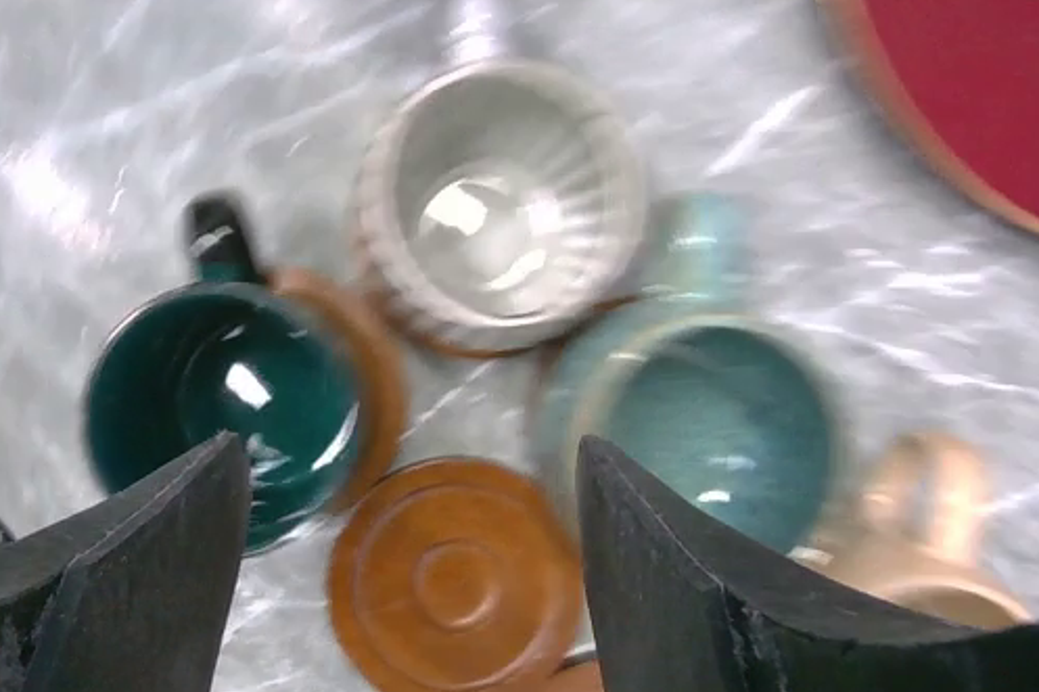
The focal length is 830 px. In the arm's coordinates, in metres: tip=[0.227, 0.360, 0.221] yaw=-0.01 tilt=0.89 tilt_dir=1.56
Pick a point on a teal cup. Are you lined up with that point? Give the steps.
Teal cup: at (678, 377)
Going straight down, the gripper lands at: (436, 402)
Error right in the image ~ 0.089 m
Error up in the image ~ 0.011 m
Image right, in the arm's axes = (cos(yaw), sin(yaw)) = (cos(-0.01), sin(-0.01)) = (1.000, -0.010)
Image up, in the arm's axes = (-sin(yaw), cos(yaw)) = (0.010, 1.000)
Move = error right * image right + error up * image up = 0.089 * (1.000, -0.010) + 0.011 * (0.010, 1.000) = (0.089, 0.010) m
Goal = tip + move = (0.227, 0.360) + (0.089, 0.010) = (0.316, 0.370) m
Length of the move = sqrt(0.089**2 + 0.010**2) = 0.090 m
Lined up (within 0.02 m)? 0.090 >= 0.02, so no
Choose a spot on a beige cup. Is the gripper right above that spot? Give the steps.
Beige cup: at (891, 550)
Going straight down, the gripper lands at: (436, 402)
Error right in the image ~ 0.157 m
Error up in the image ~ -0.048 m
Image right, in the arm's axes = (cos(yaw), sin(yaw)) = (cos(-0.01), sin(-0.01)) = (1.000, -0.010)
Image up, in the arm's axes = (-sin(yaw), cos(yaw)) = (0.010, 1.000)
Move = error right * image right + error up * image up = 0.157 * (1.000, -0.010) + (-0.048) * (0.010, 1.000) = (0.157, -0.050) m
Goal = tip + move = (0.227, 0.360) + (0.157, -0.050) = (0.384, 0.310) m
Length of the move = sqrt(0.157**2 + (-0.050)**2) = 0.165 m
Lined up (within 0.02 m)? 0.165 >= 0.02, so no
